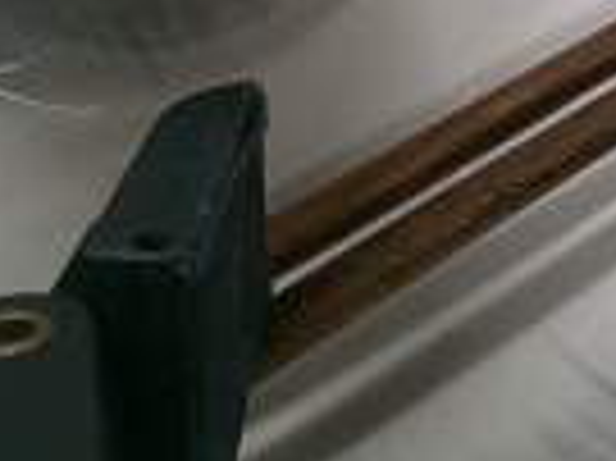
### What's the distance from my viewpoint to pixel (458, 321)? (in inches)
Around 5.7 in.

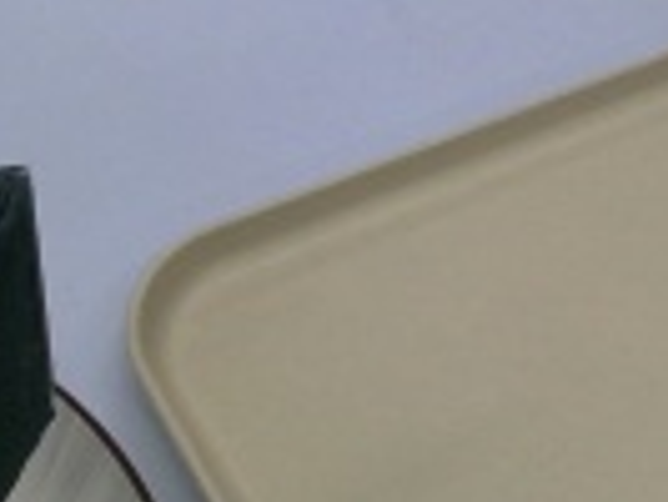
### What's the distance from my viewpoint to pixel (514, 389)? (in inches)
Around 10.2 in.

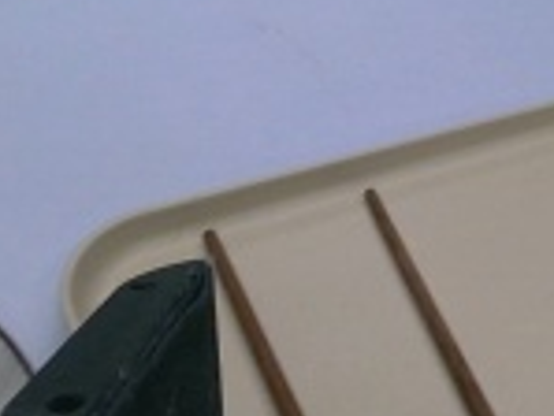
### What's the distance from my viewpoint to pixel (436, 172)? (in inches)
Around 12.2 in.

